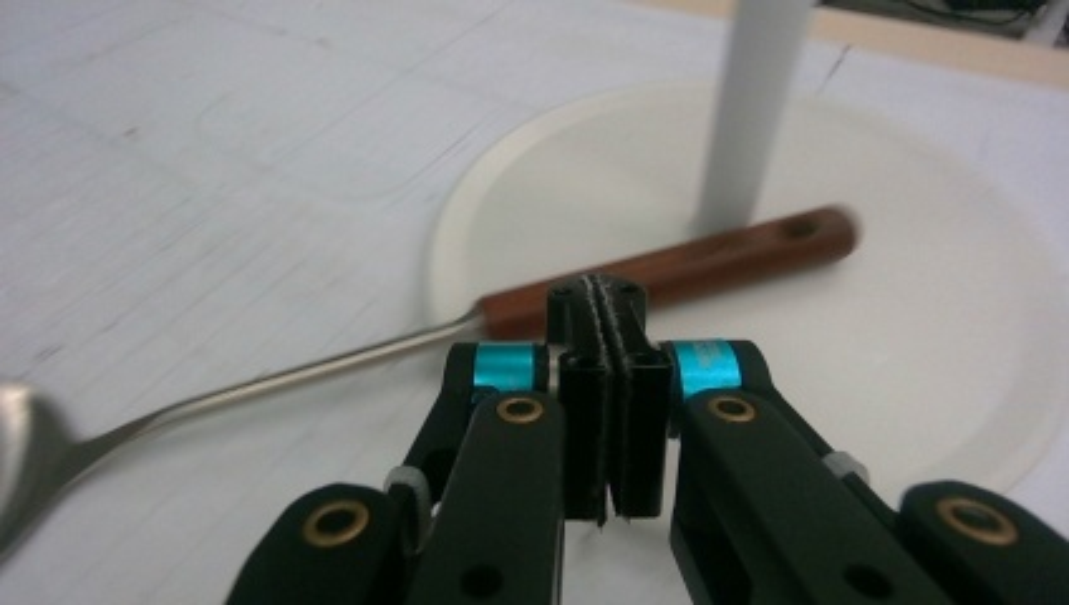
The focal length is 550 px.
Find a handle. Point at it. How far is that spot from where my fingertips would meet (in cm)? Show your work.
Where the fingertips would meet: at (577, 344), depth ≈ 11.2 cm
Handle: at (739, 258), depth ≈ 16.8 cm
Forward = object depth − fingertip depth = 16.8 − 11.2 = 5.6 cm
Right of the fingertips ≈ 5.4 cm
Down from the fingertips ≈ -2.2 cm
Distance = √(forward² + right² + down²) = √(5.6² + 5.4² + (-2.2)²) = 8.1 cm
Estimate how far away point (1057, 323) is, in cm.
15.6
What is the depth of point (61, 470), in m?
0.16
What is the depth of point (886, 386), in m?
0.15
